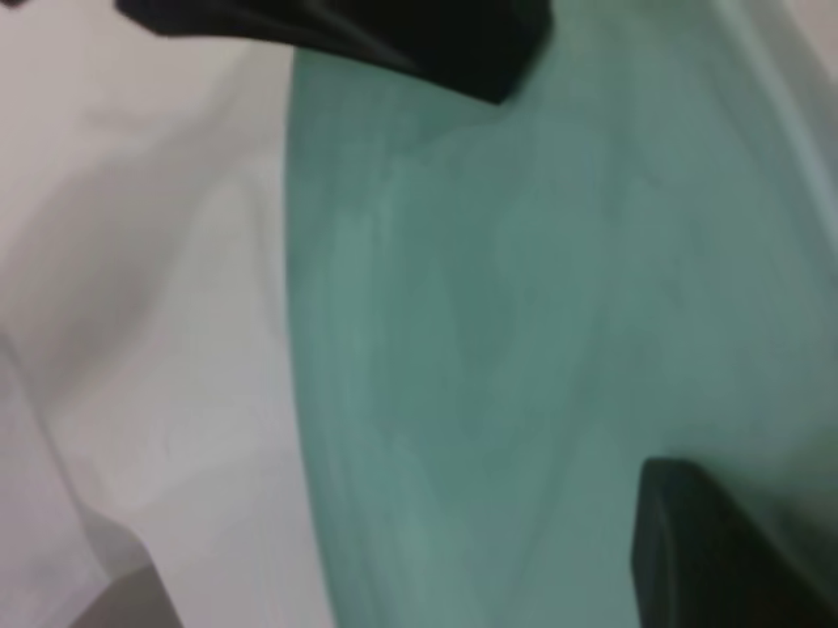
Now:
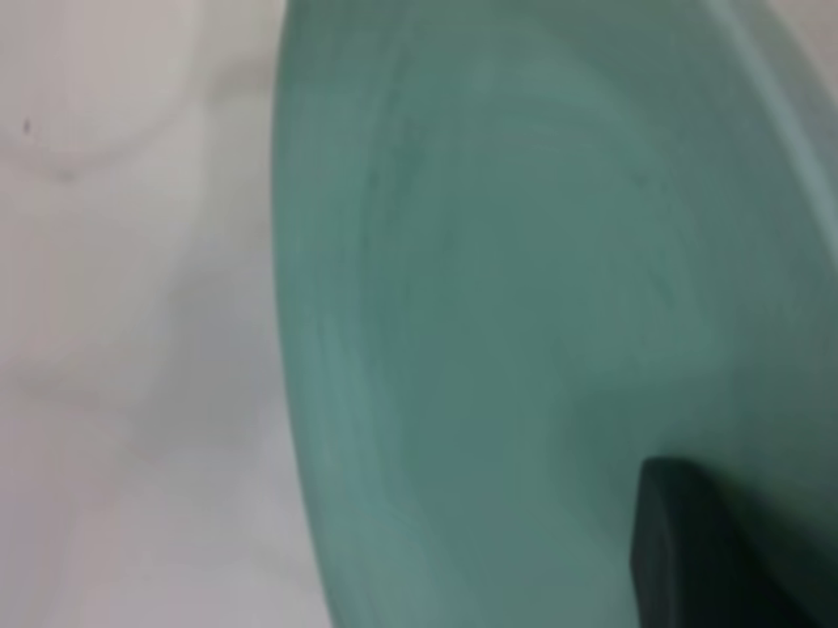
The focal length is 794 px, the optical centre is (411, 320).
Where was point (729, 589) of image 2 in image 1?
on the gripper
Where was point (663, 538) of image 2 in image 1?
on the gripper
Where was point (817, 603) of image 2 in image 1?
on the gripper
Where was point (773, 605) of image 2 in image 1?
on the gripper
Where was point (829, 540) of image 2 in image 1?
on the gripper
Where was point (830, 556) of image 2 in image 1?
on the gripper
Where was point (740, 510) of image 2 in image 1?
on the gripper
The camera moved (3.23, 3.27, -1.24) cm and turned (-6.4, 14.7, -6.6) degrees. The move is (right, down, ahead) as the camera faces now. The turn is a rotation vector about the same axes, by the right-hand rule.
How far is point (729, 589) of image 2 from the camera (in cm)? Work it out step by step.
Same point in image 1: it moves with the camera, so can't triangulate
Depth by eye ~ 8.9 cm
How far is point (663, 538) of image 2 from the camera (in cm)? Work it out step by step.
Same point in image 1: it moves with the camera, so can't triangulate
Depth by eye ~ 10.8 cm
